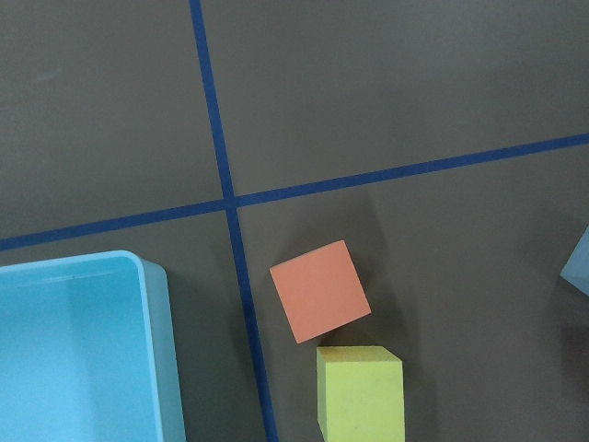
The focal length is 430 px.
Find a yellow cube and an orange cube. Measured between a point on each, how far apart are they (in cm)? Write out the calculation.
Yellow cube: pixel (361, 409), depth: about 32.6 cm
Orange cube: pixel (322, 295), depth: about 33.1 cm
Difference across the image: about 9.1 cm
Depth difference = 33.1 - 32.6 = 0.5 cm
Straight-line distance = sqrt(difference across the image^2 + depth difference^2) = sqrt(9.1^2 + 0.5^2) = 9.1 cm
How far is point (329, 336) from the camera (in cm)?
38.8
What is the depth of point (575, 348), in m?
0.401
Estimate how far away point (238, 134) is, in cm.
39.5
